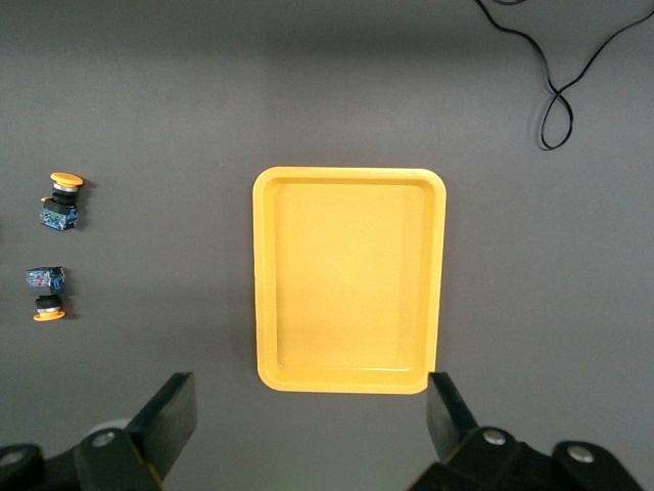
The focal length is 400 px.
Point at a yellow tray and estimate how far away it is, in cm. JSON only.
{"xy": [347, 277], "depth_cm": 58.9}
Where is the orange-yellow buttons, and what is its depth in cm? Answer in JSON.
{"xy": [45, 291], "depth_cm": 61.2}
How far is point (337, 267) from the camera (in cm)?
58.7
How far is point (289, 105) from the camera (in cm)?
55.1
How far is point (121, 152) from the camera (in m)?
0.573
